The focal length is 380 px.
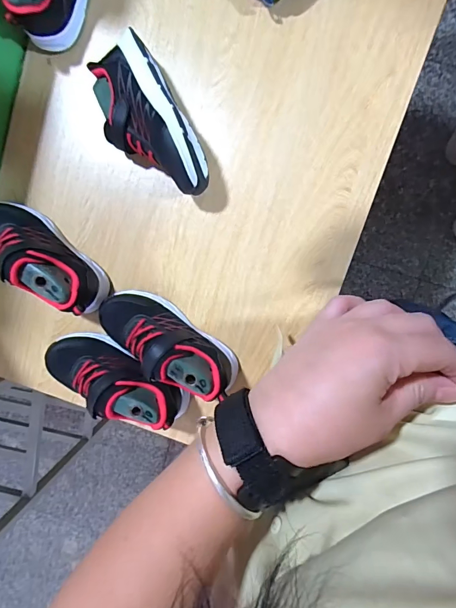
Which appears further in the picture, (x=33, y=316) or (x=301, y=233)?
(x=33, y=316)

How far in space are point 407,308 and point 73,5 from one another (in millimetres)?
1135

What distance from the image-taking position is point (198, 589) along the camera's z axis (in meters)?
0.184

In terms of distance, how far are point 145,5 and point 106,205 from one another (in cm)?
24.4

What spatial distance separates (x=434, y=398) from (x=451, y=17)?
51.48 inches

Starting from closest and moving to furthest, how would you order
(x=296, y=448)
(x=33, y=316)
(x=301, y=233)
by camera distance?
(x=296, y=448)
(x=301, y=233)
(x=33, y=316)

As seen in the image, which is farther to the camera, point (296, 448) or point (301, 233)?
point (301, 233)

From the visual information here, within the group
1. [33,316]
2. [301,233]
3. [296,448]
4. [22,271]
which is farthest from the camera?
[33,316]

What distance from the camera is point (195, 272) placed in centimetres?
49.7

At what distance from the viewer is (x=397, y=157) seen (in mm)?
1134

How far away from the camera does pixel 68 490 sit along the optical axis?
1.422m

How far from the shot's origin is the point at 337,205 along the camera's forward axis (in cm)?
46.6

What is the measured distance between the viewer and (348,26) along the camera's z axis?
44.0 cm

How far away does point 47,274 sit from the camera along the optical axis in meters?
0.439

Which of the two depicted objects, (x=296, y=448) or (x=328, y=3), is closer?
(x=296, y=448)

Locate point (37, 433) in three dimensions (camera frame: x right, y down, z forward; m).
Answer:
(-0.362, 0.246, 0.728)

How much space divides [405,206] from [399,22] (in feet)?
2.725

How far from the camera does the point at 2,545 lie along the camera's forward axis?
149.7 centimetres

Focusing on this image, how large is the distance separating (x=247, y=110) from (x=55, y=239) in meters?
0.288

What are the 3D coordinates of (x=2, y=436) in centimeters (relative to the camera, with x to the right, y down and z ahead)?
(-84.8, 50.0, 143.7)

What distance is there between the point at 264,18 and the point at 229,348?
399mm

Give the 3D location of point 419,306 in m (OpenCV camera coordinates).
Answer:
(0.610, 0.008, 1.218)

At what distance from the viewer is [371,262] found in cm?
121.5
